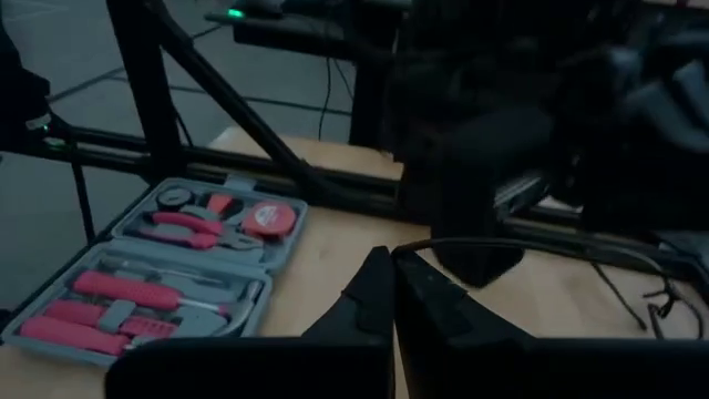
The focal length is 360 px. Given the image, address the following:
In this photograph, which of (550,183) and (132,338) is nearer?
(550,183)

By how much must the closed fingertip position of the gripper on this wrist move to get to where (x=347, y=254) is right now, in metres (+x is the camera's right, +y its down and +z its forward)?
(-0.022, 0.046, 0.335)

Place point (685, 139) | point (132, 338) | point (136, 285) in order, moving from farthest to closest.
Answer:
point (136, 285) > point (132, 338) > point (685, 139)

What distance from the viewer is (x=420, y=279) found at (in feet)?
0.268

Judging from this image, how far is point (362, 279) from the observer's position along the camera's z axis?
0.081 metres

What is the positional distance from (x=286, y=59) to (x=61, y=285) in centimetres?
333.7

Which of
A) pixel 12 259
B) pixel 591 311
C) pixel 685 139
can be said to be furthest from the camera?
pixel 12 259

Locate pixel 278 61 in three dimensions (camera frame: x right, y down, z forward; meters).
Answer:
(-0.708, -1.276, 3.262)

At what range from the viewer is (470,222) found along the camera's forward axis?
12.3 cm

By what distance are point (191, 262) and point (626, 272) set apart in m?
0.534

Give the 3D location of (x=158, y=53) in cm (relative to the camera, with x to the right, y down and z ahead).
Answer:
(-23.2, -17.4, 41.8)

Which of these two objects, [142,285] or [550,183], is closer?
[550,183]

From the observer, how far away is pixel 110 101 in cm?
236.9

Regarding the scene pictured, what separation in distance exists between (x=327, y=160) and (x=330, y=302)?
27.8cm

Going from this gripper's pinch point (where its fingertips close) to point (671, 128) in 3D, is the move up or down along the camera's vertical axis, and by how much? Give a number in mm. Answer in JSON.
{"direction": "up", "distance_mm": 45}

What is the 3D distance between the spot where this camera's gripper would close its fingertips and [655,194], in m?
0.107

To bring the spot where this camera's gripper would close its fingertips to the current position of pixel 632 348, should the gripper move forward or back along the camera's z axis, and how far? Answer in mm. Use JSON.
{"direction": "back", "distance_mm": 74}

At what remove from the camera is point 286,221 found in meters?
0.440

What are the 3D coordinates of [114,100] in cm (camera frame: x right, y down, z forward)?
(-162.3, -68.1, 238.9)

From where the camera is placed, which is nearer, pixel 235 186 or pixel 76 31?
pixel 235 186

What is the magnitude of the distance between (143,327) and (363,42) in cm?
68.6

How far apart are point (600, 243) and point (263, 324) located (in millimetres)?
446

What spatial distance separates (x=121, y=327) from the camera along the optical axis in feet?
1.044

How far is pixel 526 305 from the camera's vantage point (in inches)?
16.10

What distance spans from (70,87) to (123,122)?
1.979 ft

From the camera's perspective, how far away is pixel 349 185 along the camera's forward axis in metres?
0.532

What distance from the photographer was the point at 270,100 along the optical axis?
2.577m
